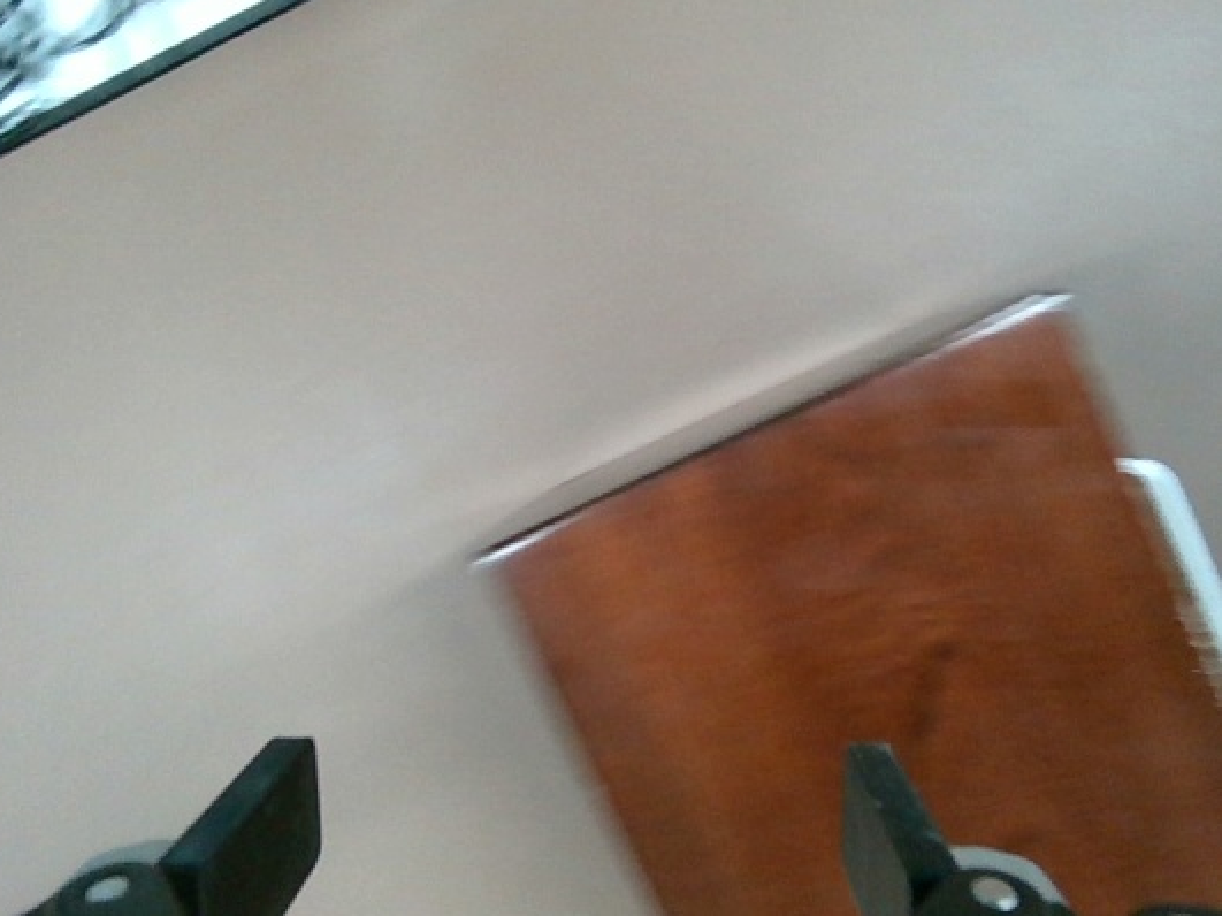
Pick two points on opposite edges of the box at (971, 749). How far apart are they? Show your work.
Physical size ~ 25.6 cm
Endpoints: (654, 896), (1209, 639)
Size in the image = sqrt((1209 - 654)**2 + (896 - 639)**2) = 612 px
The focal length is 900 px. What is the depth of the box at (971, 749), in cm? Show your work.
Distance = focal length * physical size / size in the image = 900 * 25.6 / 612 = 37.6 cm
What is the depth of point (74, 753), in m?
0.614
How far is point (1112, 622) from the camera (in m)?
0.364
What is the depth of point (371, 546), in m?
0.593
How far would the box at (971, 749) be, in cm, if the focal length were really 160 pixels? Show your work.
Distance = focal length * physical size / size in the image = 160 * 25.6 / 612 = 6.7 cm
